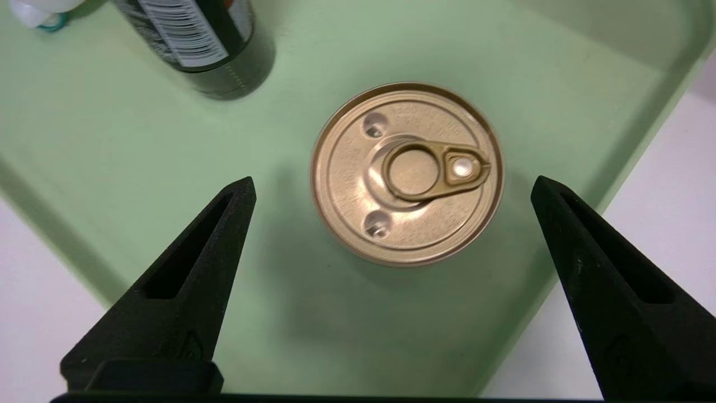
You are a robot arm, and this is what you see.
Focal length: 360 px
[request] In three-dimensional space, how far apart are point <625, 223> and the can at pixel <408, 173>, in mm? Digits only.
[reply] 95
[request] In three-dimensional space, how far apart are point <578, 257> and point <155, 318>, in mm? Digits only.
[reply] 96
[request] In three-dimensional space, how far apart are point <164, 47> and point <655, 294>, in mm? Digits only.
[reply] 178
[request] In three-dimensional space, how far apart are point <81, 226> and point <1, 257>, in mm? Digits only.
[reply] 45
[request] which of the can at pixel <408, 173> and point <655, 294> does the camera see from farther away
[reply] can at pixel <408, 173>
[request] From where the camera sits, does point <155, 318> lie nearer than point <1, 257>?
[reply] Yes.
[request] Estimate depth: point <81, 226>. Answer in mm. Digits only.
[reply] 178
